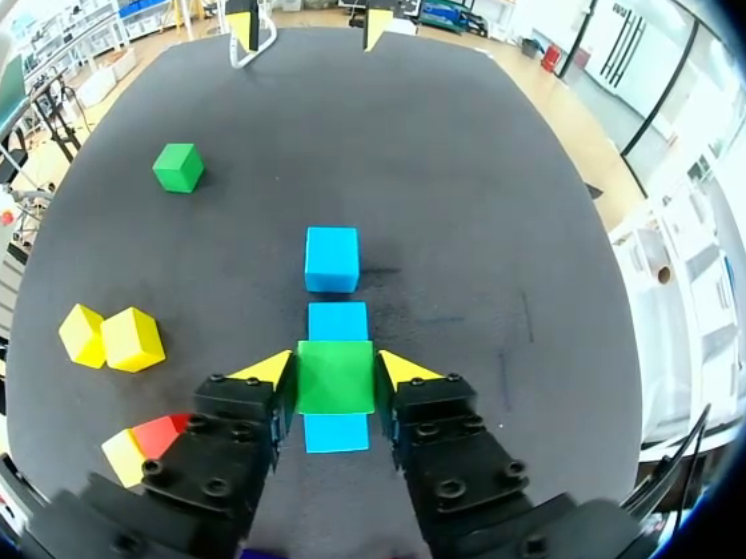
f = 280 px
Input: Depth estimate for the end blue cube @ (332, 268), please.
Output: approximately 0.153 metres
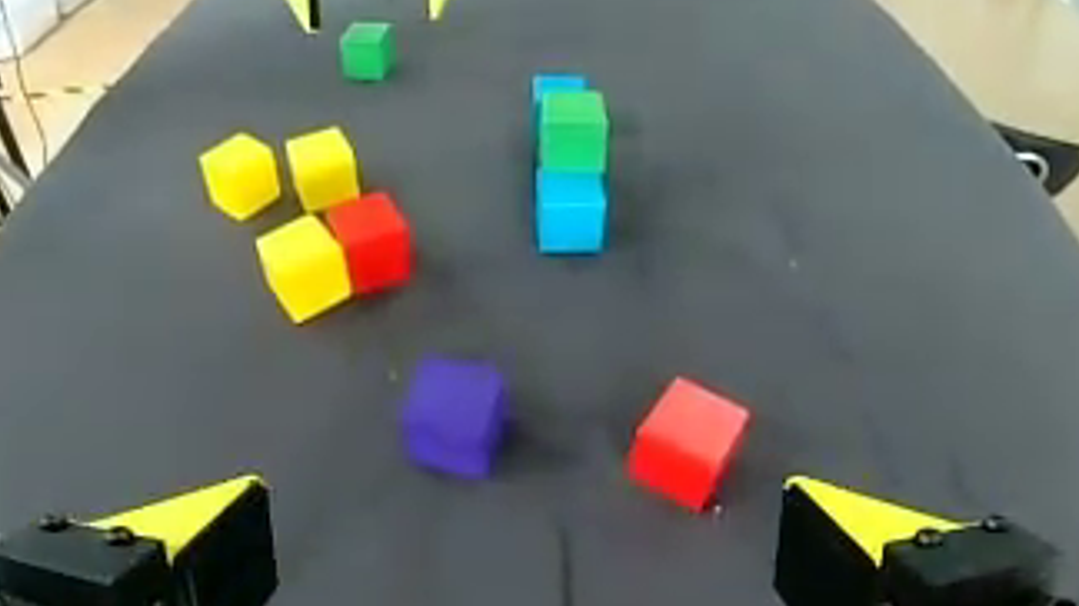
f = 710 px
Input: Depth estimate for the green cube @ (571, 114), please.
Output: approximately 0.321 metres
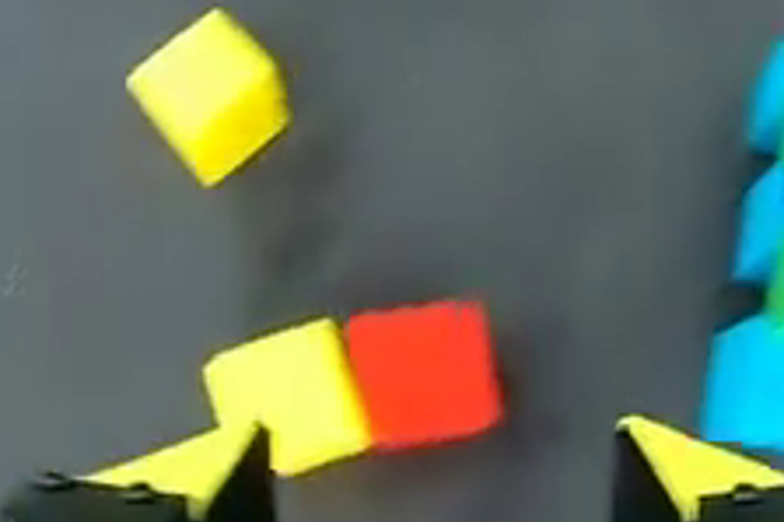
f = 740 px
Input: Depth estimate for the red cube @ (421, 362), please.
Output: approximately 0.164 metres
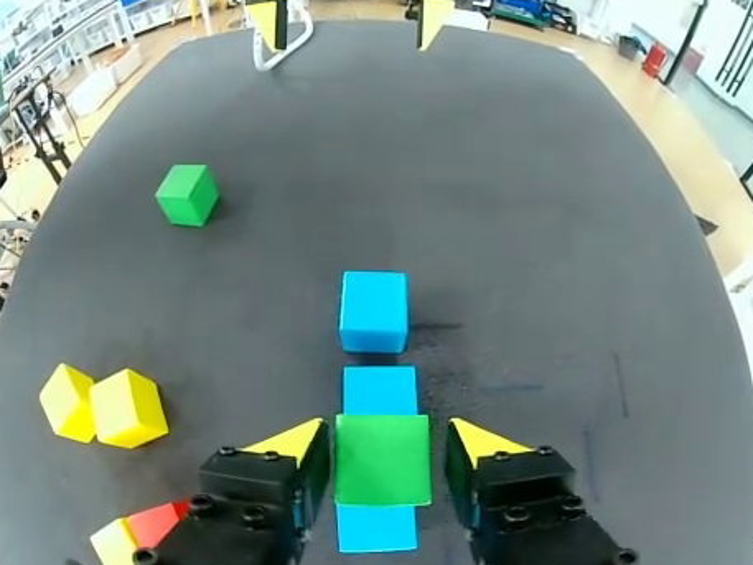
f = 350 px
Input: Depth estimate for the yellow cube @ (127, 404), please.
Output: approximately 0.119 metres
